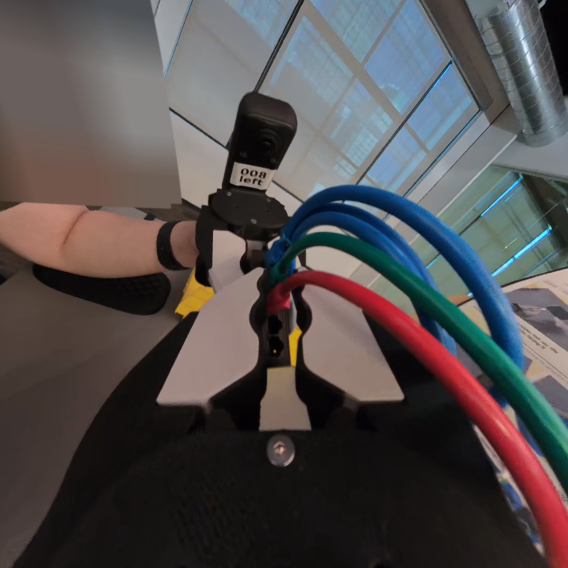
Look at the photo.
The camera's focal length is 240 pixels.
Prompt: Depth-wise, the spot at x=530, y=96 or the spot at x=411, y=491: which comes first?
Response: The spot at x=411, y=491.

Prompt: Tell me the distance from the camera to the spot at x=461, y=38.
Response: Approx. 2.35 metres.

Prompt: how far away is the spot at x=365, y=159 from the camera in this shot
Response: Approx. 2.92 metres.

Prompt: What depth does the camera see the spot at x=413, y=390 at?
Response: Approx. 0.07 metres.

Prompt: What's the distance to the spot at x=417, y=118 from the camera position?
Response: Approx. 2.76 metres.

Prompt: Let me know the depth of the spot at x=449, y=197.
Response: Approx. 2.97 metres.

